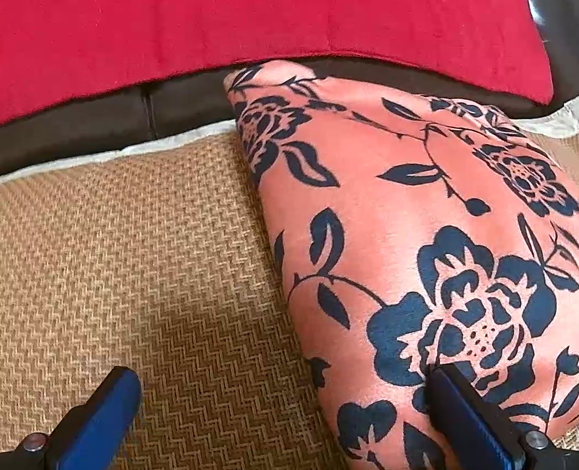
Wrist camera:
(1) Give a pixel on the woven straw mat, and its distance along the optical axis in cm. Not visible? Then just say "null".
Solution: (89, 278), 19.7 cm
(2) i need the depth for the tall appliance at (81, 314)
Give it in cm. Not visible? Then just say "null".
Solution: null
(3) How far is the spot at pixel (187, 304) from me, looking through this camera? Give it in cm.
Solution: I'd say 18.5 cm.
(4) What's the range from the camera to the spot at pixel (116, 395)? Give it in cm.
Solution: I'd estimate 8.5 cm.
